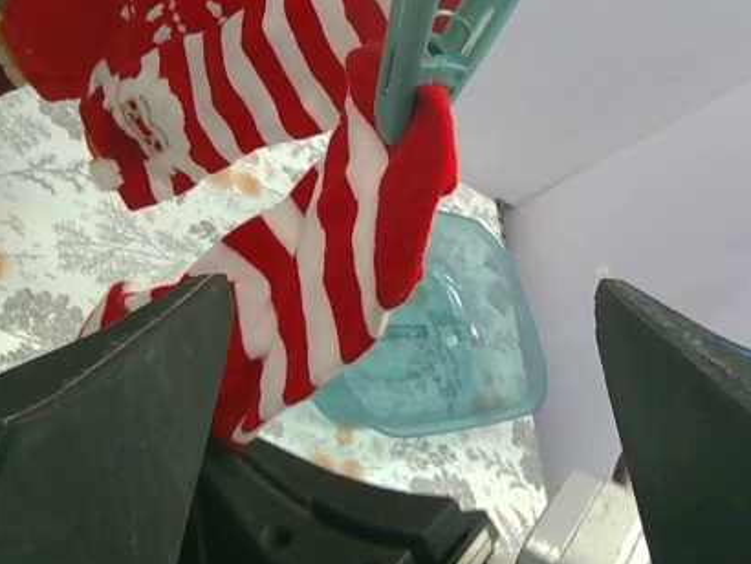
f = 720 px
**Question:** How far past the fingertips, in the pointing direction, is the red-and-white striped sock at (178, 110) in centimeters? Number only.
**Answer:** 18.2

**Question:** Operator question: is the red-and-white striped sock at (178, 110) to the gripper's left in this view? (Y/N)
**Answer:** Y

